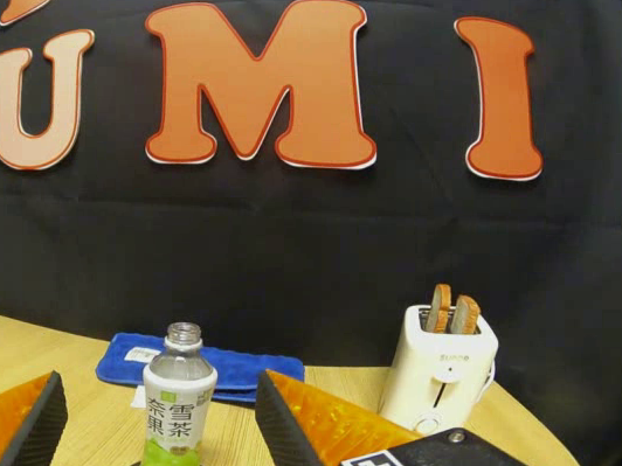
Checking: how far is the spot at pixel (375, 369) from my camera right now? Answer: 650 mm
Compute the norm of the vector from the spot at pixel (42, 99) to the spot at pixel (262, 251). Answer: 524 mm
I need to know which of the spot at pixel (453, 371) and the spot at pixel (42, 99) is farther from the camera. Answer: The spot at pixel (42, 99)
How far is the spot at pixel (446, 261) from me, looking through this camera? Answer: 580 mm
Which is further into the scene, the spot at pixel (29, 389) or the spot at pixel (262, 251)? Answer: The spot at pixel (262, 251)
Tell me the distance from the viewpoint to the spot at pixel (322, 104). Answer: 538 mm
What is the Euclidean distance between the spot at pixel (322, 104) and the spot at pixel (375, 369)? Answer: 513 mm
